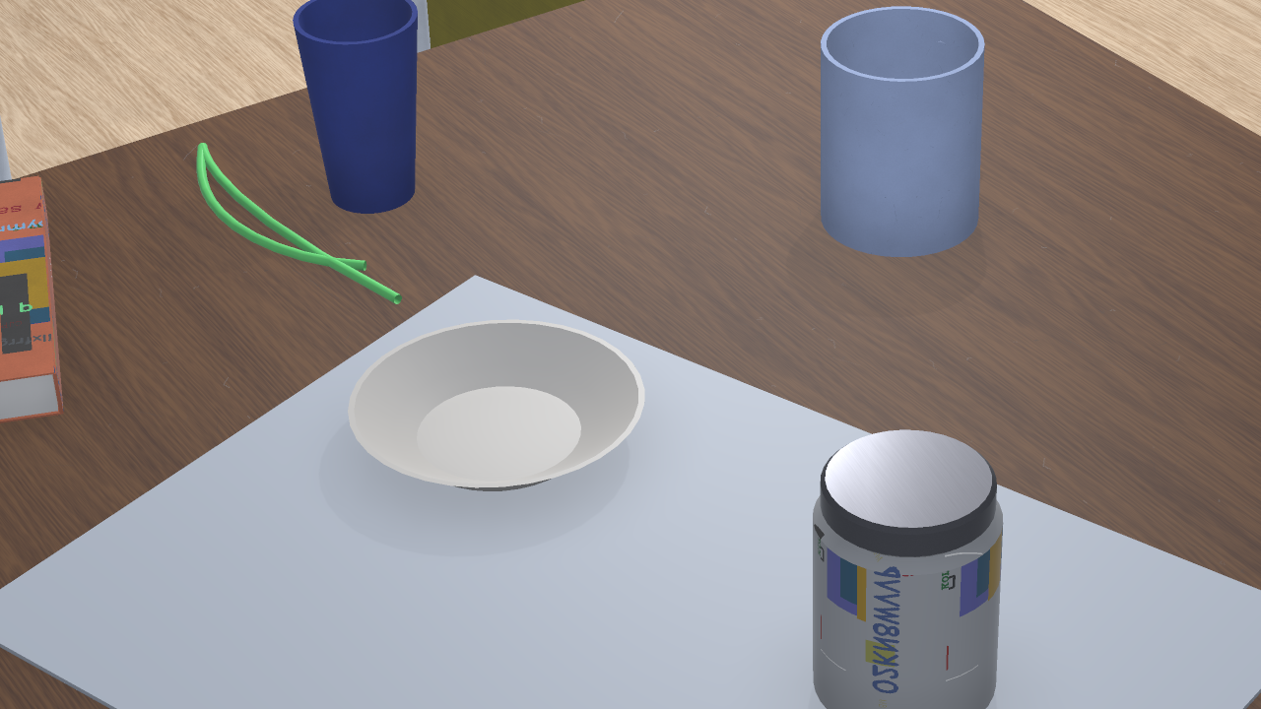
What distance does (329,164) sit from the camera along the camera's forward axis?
1580 mm

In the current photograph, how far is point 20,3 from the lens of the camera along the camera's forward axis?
3.240m

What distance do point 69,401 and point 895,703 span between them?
0.487 meters

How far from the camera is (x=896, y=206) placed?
4.961 feet

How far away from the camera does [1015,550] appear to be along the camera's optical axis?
4.290ft

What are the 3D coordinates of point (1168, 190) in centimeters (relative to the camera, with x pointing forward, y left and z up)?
(157.8, -29.8, 9.1)

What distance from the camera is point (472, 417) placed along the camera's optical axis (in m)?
1.407

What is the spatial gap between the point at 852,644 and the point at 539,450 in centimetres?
25.6

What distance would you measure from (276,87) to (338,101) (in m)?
1.526

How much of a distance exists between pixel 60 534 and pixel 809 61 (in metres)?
0.590

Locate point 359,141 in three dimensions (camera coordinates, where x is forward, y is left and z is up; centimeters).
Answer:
(155.8, 14.8, 11.6)

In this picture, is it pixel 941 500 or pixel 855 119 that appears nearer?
pixel 941 500

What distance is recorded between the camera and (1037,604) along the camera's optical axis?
50.19 inches

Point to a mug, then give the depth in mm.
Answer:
[900, 130], 1487 mm

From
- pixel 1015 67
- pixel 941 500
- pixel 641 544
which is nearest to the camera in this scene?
pixel 941 500

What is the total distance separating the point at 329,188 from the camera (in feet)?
5.244

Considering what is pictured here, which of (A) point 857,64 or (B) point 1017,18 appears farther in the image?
(B) point 1017,18

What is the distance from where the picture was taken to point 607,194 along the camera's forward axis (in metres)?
1.597
